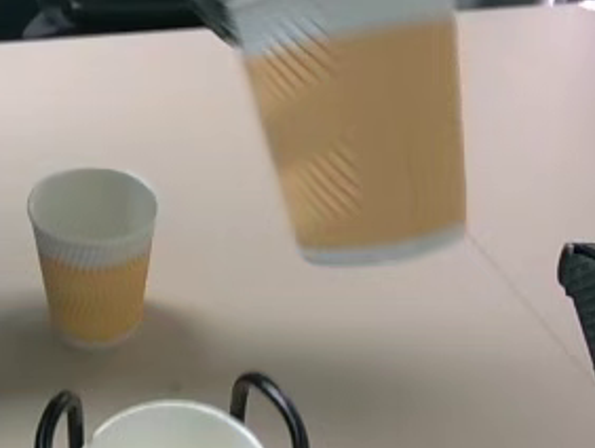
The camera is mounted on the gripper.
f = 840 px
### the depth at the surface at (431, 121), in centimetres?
25.8 centimetres

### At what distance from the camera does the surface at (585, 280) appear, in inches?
4.2 inches

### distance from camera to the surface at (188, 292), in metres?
0.504 metres

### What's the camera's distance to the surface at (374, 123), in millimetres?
252 millimetres

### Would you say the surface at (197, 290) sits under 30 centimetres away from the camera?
Nope

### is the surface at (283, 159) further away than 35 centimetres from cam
Nope

